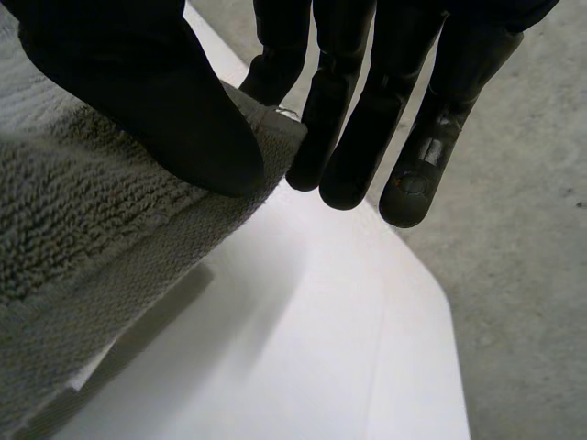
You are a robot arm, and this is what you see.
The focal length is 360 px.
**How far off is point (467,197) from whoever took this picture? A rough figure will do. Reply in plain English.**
Point (467,197) appears at a camera distance of 51 centimeters.

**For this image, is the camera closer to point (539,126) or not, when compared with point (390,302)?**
No.

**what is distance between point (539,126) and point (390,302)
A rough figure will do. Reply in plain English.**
Straight-line distance, point (539,126) to point (390,302): 30 centimeters.

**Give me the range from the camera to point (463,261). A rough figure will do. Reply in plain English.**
The z-distance from the camera to point (463,261) is 54 centimeters.

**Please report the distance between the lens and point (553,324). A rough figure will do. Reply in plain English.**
The z-distance from the camera to point (553,324) is 53 centimeters.

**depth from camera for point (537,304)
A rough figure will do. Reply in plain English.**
Measured from the camera, point (537,304) is 52 centimeters away.

